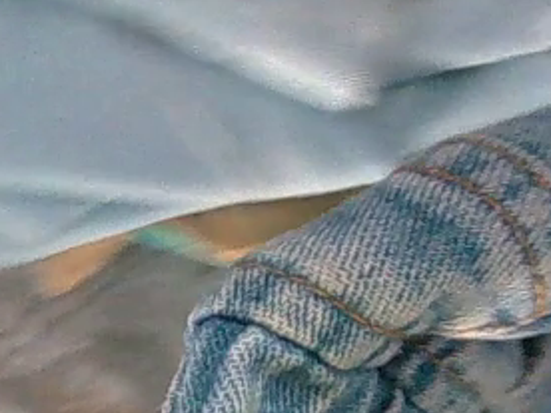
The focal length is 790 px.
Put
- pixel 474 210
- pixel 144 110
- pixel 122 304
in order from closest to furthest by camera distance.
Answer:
1. pixel 474 210
2. pixel 144 110
3. pixel 122 304

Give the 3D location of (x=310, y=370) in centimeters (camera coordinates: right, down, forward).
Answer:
(0.4, 2.1, 10.2)

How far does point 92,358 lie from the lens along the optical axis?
0.40 metres

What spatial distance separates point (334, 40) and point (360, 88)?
2.1 cm

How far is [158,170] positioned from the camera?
0.27m

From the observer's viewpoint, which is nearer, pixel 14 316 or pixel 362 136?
pixel 362 136

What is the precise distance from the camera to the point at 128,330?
405mm

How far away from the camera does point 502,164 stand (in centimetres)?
10.6

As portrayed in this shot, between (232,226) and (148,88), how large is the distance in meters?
0.06

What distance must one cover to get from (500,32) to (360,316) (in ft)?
0.69

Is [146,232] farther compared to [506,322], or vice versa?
[146,232]

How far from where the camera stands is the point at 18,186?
0.27 m

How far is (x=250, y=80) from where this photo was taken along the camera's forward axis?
270mm

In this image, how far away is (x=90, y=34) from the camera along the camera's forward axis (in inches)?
10.75

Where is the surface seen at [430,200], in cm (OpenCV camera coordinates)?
(2.0, -0.1, 10.5)

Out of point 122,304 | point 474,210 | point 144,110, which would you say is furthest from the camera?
point 122,304

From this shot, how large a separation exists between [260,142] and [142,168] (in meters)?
0.04

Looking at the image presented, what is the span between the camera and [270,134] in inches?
10.60

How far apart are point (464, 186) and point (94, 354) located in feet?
1.08

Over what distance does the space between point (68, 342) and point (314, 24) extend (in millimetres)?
234

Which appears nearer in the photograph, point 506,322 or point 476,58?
point 506,322

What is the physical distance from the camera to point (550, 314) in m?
0.11

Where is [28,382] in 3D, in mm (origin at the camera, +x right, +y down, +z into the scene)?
(-130, 93, 402)
